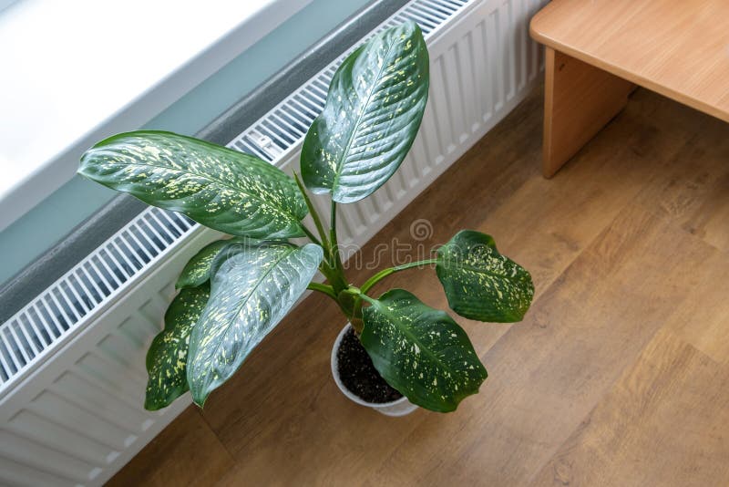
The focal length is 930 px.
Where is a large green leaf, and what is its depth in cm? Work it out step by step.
Position in the image: (199, 181)
Edge pixels: (87, 150), (306, 212)
Apparent span = sqrt((306 - 87)^2 + (212 - 150)^2) = 228 px
Actual span: about 27.9 cm
Depth = focal length * actual span / apparent span = 930 * 27.9 / 228 = 113.8 cm
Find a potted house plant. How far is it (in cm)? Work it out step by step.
Position in the image: (286, 267)
Edge pixels: (82, 172), (530, 300)
Apparent span = sqrt((530 - 82)^2 + (300 - 172)^2) = 466 px
Actual span: about 59.5 cm
Depth = focal length * actual span / apparent span = 930 * 59.5 / 466 = 118.7 cm
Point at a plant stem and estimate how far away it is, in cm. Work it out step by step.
Position in the image: (393, 271)
Edge pixels: (360, 288), (436, 259)
Apparent span = sqrt((436 - 360)^2 + (288 - 259)^2) = 81 px
Actual span: about 11.5 cm
Depth = focal length * actual span / apparent span = 930 * 11.5 / 81 = 132.0 cm
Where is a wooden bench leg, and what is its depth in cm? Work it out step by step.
Position in the image: (576, 106)
Edge pixels: (549, 177), (592, 66)
Apparent span = sqrt((592 - 549)^2 + (177 - 66)^2) = 119 px
Actual span: about 21.8 cm
Depth = focal length * actual span / apparent span = 930 * 21.8 / 119 = 170.4 cm
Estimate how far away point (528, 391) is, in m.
1.57
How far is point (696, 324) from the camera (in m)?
1.57
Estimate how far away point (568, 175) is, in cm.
178.2
